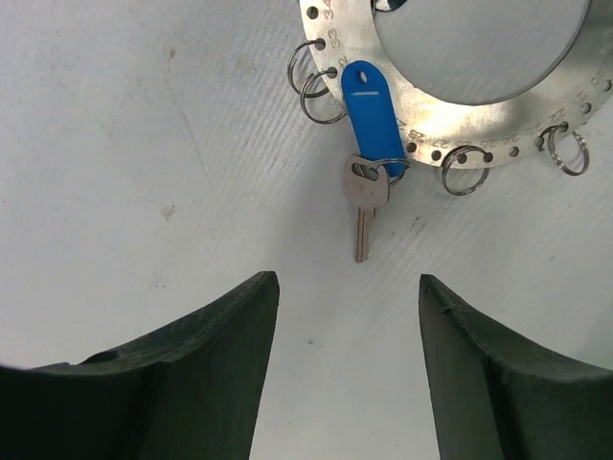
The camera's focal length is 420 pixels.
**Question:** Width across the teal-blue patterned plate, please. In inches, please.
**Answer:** I can't see the teal-blue patterned plate here.

